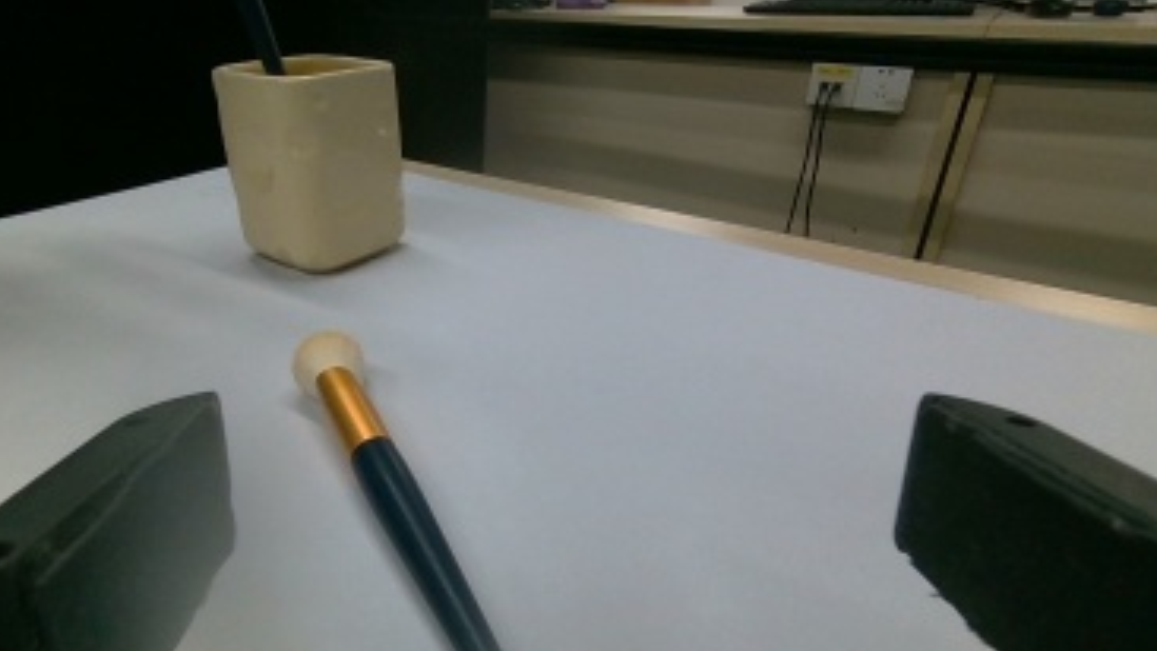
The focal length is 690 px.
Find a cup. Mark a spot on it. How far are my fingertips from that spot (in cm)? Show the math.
Where the fingertips would meet: pixel (555, 408), depth: about 11.2 cm
Cup: pixel (308, 124), depth: about 35.4 cm
Ahead = object depth - fingertip depth = 35.4 - 11.2 = 24.2 cm
Right of the fingertips: about -10.8 cm
Down from the fingertips: about -13.3 cm
Distance = sqrt(ahead^2 + right^2 + down^2) = sqrt(24.2^2 + (-10.8)^2 + (-13.3)^2) = 29.7 cm
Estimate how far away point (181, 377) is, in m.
0.30
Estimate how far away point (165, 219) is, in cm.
49.7
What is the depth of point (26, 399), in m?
0.29
